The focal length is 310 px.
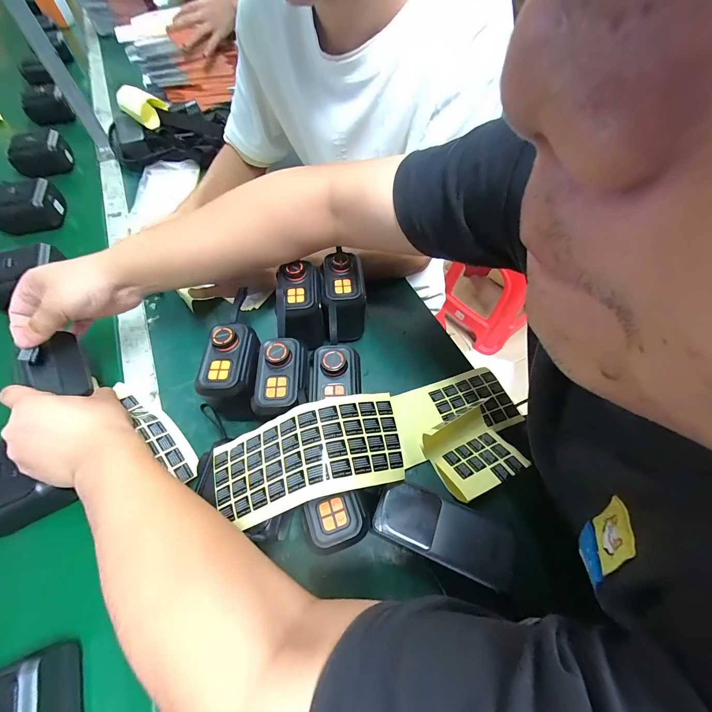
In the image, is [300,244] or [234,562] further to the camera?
[300,244]

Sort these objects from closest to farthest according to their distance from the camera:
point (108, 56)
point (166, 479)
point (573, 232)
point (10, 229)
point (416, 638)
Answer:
point (573, 232), point (416, 638), point (166, 479), point (10, 229), point (108, 56)

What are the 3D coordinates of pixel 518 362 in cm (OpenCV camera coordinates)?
(67.8, 2.9, 129.4)

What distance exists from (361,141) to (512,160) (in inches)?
11.68

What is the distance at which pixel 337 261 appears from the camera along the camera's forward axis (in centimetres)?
39.0

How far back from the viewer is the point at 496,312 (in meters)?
1.19

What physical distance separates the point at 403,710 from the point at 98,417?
322mm

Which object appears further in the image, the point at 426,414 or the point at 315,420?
the point at 426,414

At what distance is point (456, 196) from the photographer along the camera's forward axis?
0.811ft

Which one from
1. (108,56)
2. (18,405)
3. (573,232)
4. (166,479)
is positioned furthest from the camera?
(108,56)

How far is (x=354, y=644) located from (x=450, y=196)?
29.5 centimetres

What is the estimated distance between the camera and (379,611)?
0.15 metres

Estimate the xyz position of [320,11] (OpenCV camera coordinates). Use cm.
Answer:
(-3.6, -35.3, 31.8)

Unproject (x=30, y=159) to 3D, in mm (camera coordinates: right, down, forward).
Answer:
(-665, -401, 635)

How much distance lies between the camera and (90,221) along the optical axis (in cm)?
65.4

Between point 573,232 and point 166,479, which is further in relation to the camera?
point 166,479

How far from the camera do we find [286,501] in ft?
0.84

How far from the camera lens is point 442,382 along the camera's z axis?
410 mm

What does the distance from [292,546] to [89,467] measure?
0.20 meters

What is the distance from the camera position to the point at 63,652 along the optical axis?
0.26 meters

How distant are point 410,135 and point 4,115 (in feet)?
3.69

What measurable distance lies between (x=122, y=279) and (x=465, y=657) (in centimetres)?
38.5

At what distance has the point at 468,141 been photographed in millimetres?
250
